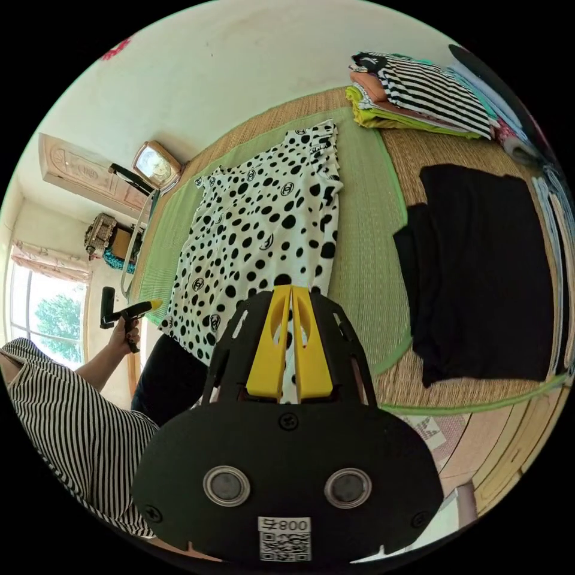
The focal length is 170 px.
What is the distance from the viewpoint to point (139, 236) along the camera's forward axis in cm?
155.2

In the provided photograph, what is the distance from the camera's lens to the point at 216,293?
33.4cm

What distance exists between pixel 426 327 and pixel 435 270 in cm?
6.9

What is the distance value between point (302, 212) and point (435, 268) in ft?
0.697

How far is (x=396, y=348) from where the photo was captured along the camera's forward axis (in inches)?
6.78

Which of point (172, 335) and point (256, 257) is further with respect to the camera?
point (172, 335)

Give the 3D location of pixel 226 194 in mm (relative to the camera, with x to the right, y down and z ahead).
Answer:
(-166, -270, 401)

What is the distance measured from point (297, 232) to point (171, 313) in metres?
0.403

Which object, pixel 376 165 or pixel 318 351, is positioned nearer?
pixel 318 351

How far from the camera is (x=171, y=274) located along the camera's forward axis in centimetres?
49.2

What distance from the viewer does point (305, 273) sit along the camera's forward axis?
237 mm

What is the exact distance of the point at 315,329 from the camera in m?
0.085

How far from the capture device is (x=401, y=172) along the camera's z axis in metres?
0.204

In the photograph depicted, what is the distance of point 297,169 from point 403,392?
1.396ft

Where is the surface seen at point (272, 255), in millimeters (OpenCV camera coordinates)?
(-24, -62, 278)

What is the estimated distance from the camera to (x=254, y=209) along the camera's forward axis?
0.336 m

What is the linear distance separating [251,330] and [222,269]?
301 millimetres

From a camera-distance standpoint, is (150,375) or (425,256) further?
(150,375)

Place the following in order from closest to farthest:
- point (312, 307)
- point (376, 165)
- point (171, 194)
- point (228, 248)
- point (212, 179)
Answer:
point (312, 307) < point (376, 165) < point (228, 248) < point (212, 179) < point (171, 194)

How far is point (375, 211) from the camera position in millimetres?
216

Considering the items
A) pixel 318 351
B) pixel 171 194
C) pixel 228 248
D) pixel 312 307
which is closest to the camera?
pixel 318 351

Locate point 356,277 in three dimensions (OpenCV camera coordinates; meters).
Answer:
(0.094, -0.021, 0.215)

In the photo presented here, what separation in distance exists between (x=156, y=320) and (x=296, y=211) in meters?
0.578
